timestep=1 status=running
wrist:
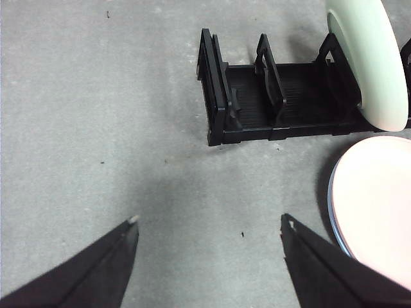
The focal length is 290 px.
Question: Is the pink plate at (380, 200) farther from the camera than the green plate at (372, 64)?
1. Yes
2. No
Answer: 1. Yes

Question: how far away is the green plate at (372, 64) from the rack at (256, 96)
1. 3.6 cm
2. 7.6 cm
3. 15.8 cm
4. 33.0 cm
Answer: 3. 15.8 cm

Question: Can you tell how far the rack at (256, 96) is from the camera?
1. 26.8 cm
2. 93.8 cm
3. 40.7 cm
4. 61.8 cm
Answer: 3. 40.7 cm

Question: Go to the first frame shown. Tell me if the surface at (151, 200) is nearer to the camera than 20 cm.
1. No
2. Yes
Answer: 1. No

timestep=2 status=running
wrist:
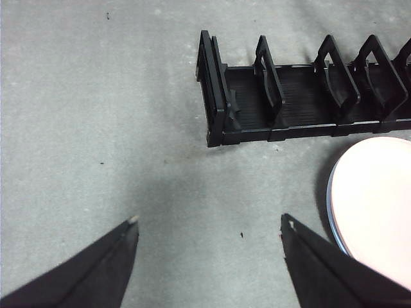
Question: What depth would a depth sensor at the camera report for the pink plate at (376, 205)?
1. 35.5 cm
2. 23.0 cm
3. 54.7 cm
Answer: 1. 35.5 cm

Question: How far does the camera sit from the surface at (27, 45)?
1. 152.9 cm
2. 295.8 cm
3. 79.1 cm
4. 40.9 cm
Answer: 4. 40.9 cm

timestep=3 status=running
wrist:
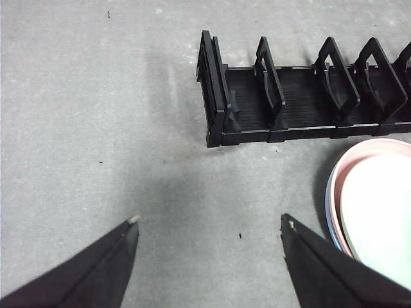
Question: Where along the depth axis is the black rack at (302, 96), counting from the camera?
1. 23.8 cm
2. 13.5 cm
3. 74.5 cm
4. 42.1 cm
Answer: 4. 42.1 cm

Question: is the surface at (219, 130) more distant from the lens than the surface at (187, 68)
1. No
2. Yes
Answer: 1. No

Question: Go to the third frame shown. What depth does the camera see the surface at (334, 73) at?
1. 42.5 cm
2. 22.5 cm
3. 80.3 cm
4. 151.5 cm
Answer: 1. 42.5 cm

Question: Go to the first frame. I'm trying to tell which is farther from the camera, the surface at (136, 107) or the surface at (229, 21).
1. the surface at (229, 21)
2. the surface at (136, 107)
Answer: 1. the surface at (229, 21)

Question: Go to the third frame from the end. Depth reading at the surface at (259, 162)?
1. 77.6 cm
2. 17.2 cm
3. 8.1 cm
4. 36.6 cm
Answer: 4. 36.6 cm

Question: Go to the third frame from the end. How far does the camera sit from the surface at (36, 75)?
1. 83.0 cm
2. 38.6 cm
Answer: 2. 38.6 cm

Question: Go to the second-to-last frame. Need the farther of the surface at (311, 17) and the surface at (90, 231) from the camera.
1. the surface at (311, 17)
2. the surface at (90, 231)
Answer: 1. the surface at (311, 17)

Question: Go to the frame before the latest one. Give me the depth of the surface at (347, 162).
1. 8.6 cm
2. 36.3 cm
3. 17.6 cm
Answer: 2. 36.3 cm

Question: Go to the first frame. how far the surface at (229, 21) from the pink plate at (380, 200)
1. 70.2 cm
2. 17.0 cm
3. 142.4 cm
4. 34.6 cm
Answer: 4. 34.6 cm

